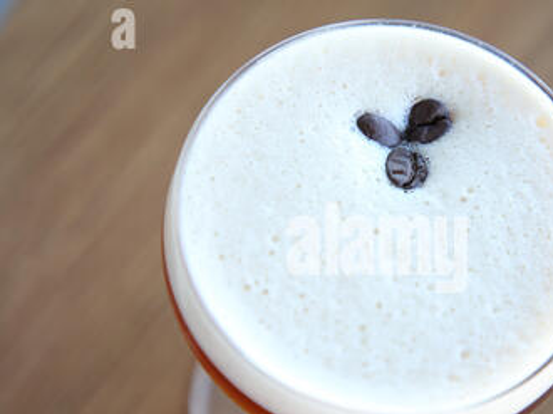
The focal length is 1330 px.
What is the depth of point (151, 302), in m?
0.378
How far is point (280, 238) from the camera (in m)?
0.282
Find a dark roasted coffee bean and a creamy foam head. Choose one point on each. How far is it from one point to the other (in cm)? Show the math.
Dark roasted coffee bean: at (379, 129), depth ≈ 29.4 cm
Creamy foam head: at (344, 196), depth ≈ 28.7 cm
Gap in the image plane ≈ 1.7 cm
Depth gap = 29.4 - 28.7 = 0.7 cm
Straight-line distance = √(gap in the image plane² + depth gap²) = √(1.7² + 0.7²) = 1.8 cm
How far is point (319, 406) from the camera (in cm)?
27.1
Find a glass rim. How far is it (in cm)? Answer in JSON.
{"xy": [515, 66], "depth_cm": 30.6}
